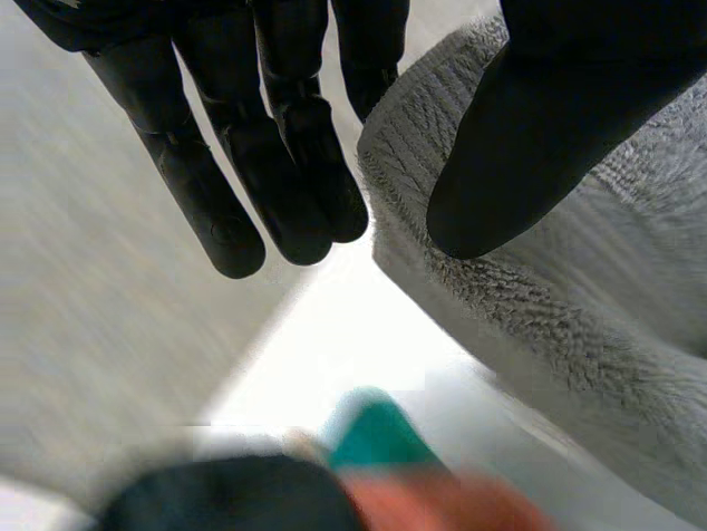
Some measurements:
### Distance of the point at (68, 202) from the lens?
Its depth is about 51 centimetres.

### What is the Euclidean distance between the point at (103, 283) and the point at (93, 330)?
~6 centimetres

### How far away from the viewer does the point at (160, 211) sit?
That's 56 centimetres.

### Determine whether the point at (37, 354) is positioned at a distance of less than 20 centimetres from the camera. Return a boolean.
false

### The point at (37, 354) to the point at (68, 202), how far?
Around 19 centimetres.

### Distance of the point at (160, 211) relative to the point at (40, 354)?
Roughly 23 centimetres.

### Tell me the distance from the camera to the point at (103, 283).
Roughly 55 centimetres from the viewpoint.

